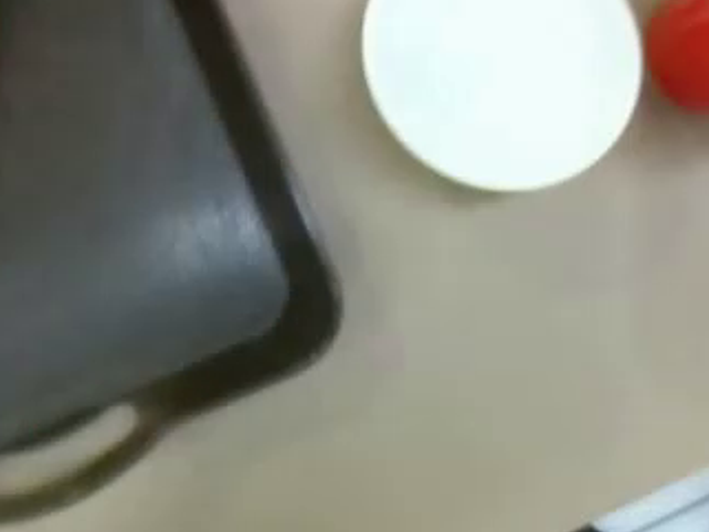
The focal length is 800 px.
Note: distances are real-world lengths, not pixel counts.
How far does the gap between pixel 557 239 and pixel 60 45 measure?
0.232m

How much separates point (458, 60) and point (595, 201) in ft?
0.331

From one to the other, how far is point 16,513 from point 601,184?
11.44 inches

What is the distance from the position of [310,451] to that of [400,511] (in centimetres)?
5.1

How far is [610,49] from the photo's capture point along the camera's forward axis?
288 mm

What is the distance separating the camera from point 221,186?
333 mm

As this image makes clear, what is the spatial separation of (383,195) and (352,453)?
0.116 metres

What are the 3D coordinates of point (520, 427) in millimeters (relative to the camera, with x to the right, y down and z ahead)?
(76, 72, 355)

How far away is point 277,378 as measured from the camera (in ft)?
1.044

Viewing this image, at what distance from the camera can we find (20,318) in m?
0.327

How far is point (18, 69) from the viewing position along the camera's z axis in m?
0.320

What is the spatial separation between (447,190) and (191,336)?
0.414ft

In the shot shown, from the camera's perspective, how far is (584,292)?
0.352 m

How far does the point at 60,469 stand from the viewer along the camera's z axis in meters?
0.325

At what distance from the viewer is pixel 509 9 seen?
290 mm

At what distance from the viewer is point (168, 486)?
0.344m

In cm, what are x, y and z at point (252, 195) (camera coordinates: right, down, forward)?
(-4.2, -3.0, 33.4)

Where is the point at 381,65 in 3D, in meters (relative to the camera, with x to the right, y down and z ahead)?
(0.010, -0.073, 0.286)
